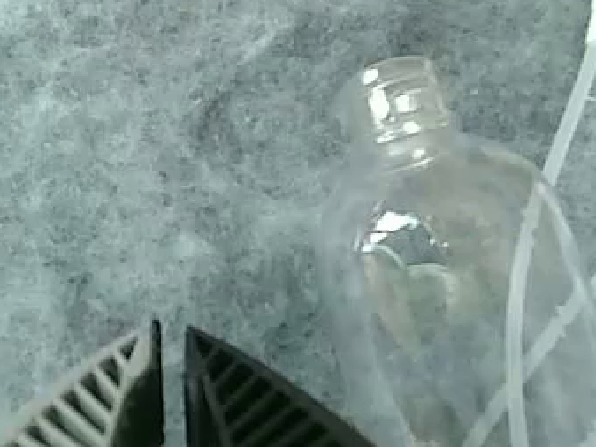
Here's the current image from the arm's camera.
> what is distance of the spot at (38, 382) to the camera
15.8 cm
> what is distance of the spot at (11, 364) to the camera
15.9 cm
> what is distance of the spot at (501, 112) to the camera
17.4 cm
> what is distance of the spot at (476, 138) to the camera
17.2 cm
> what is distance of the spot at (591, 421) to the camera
15.2 cm
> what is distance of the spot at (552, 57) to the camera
17.7 cm
